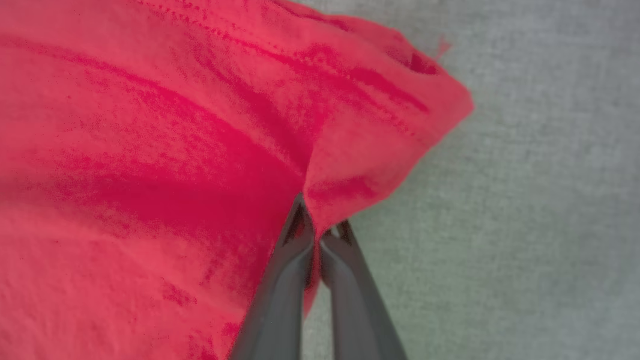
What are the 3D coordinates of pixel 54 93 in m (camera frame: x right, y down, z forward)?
(-0.111, -0.036, 0.116)

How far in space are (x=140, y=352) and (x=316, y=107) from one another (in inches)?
5.20

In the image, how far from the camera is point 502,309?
0.126m

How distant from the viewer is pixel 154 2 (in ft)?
0.360

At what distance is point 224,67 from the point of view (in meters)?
0.113

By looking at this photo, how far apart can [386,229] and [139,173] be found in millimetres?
106

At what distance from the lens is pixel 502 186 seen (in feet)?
0.385

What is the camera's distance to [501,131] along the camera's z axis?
0.374ft

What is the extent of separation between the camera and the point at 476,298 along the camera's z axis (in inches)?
4.94

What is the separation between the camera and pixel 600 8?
108 mm

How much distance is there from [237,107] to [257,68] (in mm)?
17

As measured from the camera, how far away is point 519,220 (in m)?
0.119

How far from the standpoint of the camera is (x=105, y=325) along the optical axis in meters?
0.129

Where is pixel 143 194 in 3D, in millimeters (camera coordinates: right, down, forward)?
(-75, 6, 121)

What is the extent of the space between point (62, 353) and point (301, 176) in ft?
0.486

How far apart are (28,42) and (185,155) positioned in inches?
3.20

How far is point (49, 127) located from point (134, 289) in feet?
0.253

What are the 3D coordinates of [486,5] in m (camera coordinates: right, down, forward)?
(0.062, -0.064, 0.108)
